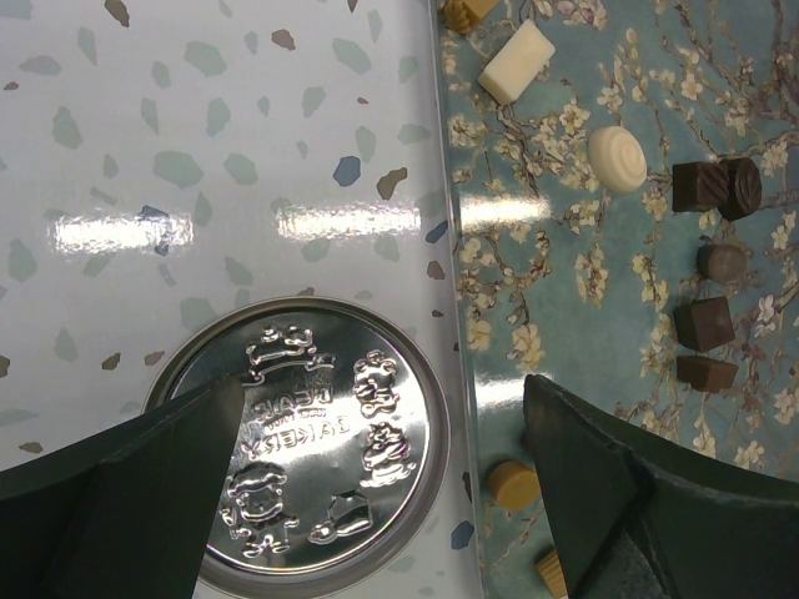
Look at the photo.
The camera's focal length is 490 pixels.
Question: How far does the cream block @ (519, 61) sit to either side of the jaws in meters? Format: JSON Use signs: + is right.
Answer: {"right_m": 0.063}

Question: Robot, is the brown chocolate @ (703, 321) under 0.27 metres from your finger tips? Format: JSON
Answer: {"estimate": true}

Question: Which sits nearest the claw tips: the tray @ (576, 275) or the round silver tin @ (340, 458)? Format: JSON
Answer: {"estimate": "round silver tin"}

